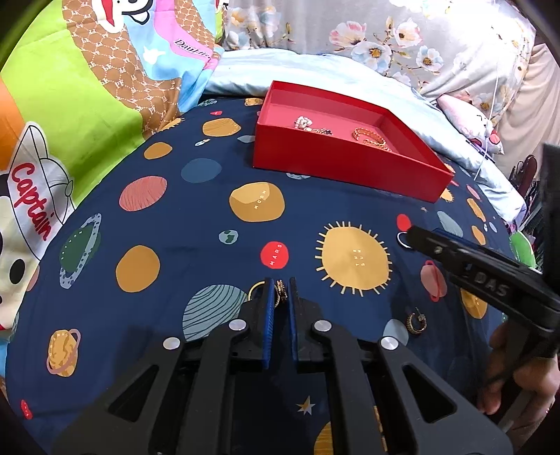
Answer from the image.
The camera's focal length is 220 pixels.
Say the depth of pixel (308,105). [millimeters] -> 361
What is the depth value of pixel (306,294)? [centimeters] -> 13.3
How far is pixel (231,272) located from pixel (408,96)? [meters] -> 1.193
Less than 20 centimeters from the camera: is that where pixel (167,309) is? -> yes
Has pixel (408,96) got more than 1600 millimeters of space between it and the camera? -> no
